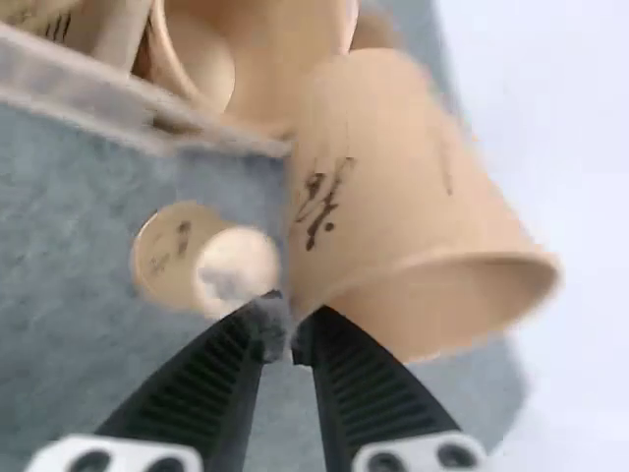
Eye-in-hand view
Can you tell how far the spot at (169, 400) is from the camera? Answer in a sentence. The camera is 0.088 m from the spot at (169, 400).
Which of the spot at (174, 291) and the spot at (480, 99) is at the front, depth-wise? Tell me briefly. The spot at (174, 291), by the look of it.
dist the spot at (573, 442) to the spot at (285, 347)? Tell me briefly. 0.598 m or so.
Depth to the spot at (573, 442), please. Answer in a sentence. It's 0.564 m away.
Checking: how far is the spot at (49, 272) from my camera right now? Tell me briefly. Close to 0.268 m.
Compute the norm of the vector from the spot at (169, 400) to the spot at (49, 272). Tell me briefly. Somewhere around 0.224 m.
